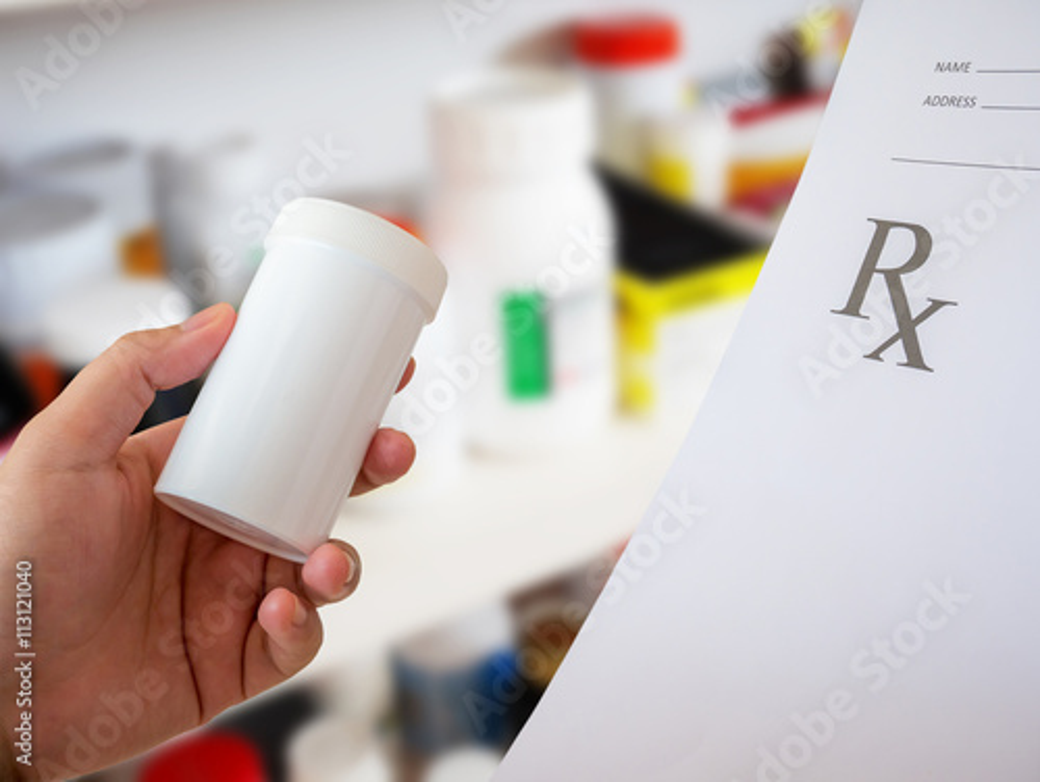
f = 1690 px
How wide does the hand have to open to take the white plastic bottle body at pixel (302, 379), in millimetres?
46 mm
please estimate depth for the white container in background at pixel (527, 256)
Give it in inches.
26 in
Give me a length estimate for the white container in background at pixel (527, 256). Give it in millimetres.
148 mm
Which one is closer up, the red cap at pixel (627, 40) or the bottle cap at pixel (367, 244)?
the bottle cap
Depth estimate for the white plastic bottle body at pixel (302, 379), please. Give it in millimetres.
452 mm
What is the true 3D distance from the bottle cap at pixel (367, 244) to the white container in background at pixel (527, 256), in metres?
0.21 m
